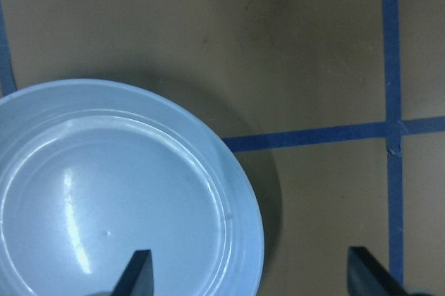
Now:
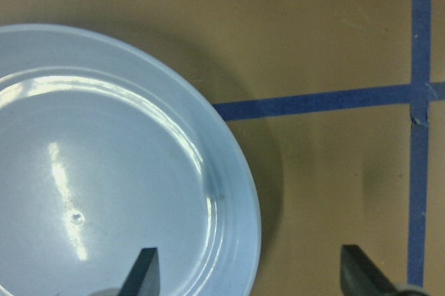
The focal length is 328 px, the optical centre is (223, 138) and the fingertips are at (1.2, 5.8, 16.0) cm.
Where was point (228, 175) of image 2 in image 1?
[236, 198]
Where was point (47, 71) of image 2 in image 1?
[87, 113]
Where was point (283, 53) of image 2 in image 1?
[281, 97]
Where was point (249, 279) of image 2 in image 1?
[254, 287]
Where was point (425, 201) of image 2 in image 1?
[402, 219]
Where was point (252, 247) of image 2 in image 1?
[257, 259]
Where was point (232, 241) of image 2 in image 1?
[239, 254]
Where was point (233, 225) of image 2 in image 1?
[240, 240]
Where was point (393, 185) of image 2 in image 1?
[374, 205]
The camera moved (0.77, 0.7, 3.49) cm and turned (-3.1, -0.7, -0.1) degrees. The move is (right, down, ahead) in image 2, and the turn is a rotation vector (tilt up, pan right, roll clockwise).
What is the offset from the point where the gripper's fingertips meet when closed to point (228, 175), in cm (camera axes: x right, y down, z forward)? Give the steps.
In image 1: (236, 198)
Lens distortion: small
Corrected for the turn = (236, 198) rotated by (3.1, 0.7, 0.1) degrees = (240, 180)
Shift in x = 240 - 228 = 12 px
Pixels from centre = 240 - 223 = 17 px
Depth = (focal length × move right - pixels from centre × move ahead) / shift = (328 × 0.77 - 17 × 3.49) / 12 = (252.56 - 59.33) / 12 = 193.23 / 12 = 16.1 cm
Right of the camera = (x - centre x) × depth / focal length = (228 - 223) × 16.1 / 328 = 0.2 cm
Down from the camera = (y - centre y) × depth / focal length = (175 - 138) × 16.1 / 328 = 1.8 cm
Offset = (right, down, depth) - fingertips = (0.2, 1.8, 16.1) - (1.2, 5.8, 16.0) = (-1.0, -4.0, 0.1) cm
Would closing now pinch that exact spot? no
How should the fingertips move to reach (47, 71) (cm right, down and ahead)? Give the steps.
In image 1: (87, 113)
Lens distortion: small
Corrected for the turn = (87, 113) rotated by (3.1, 0.7, 0.1) degrees = (91, 95)
Shift in x = 91 - 47 = 44 px
Pixels from centre = 91 - 223 = -132 px
Depth = (focal length × move right - pixels from centre × move ahead) / shift = (328 × 0.77 - (-132) × 3.49) / 44 = (252.56 - (-460.68)) / 44 = 713.24 / 44 = 16.2 cm
Right of the camera = (x - centre x) × depth / focal length = (47 - 223) × 16.2 / 328 = -8.7 cm
Down from the camera = (y - centre y) × depth / focal length = (71 - 138) × 16.2 / 328 = -3.3 cm
Offset = (right, down, depth) - fingertips = (-8.7, -3.3, 16.2) - (1.2, 5.8, 16.0) = (-9.9, -9.1, 0.2) cm
Would closing now pinch that exact spot? no
